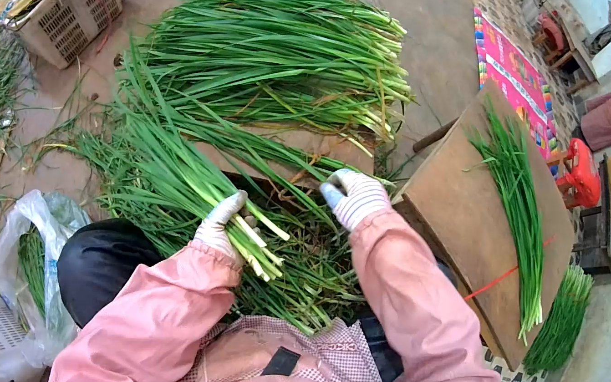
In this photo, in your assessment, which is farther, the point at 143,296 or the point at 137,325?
the point at 143,296

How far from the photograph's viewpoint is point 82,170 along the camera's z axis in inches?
26.67

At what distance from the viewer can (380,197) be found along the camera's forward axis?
0.380 m

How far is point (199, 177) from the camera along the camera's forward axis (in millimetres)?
375

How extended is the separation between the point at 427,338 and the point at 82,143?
1027mm

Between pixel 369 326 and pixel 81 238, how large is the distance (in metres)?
0.458

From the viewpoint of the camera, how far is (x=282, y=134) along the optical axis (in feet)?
1.559

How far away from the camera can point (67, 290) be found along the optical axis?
9.78 inches

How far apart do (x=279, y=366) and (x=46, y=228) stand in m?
0.667

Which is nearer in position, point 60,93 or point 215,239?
point 215,239

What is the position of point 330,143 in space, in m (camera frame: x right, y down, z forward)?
(0.045, -0.083, 0.491)

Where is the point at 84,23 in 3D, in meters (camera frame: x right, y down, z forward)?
(-0.859, -0.694, 0.709)

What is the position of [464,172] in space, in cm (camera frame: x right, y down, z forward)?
(31.8, -3.4, 49.0)

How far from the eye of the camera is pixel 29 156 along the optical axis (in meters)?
0.636

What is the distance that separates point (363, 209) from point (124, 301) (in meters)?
0.328

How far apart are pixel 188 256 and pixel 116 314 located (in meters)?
0.117

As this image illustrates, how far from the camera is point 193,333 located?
27.7 cm

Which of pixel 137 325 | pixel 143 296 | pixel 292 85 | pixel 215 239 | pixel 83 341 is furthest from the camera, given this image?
pixel 292 85

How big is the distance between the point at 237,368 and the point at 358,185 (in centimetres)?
29.7

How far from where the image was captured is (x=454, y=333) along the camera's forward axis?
25.2 centimetres

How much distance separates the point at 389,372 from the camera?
361 millimetres

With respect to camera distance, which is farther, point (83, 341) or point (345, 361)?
point (345, 361)

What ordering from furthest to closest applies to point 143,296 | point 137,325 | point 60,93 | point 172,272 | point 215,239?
point 60,93
point 215,239
point 172,272
point 143,296
point 137,325
